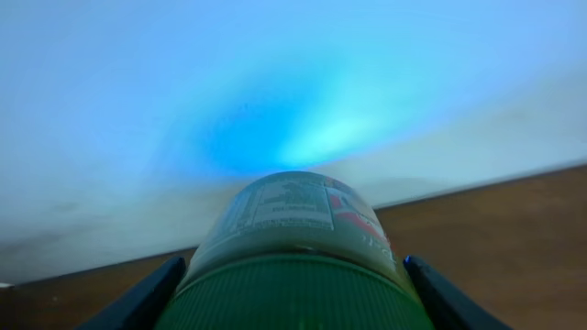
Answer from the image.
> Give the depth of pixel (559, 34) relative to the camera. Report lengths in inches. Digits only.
7.2
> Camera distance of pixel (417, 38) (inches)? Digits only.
7.2
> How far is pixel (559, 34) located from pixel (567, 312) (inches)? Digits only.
8.1
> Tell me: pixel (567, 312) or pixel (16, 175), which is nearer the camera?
pixel (567, 312)
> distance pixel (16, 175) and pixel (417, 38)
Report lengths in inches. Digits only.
15.4
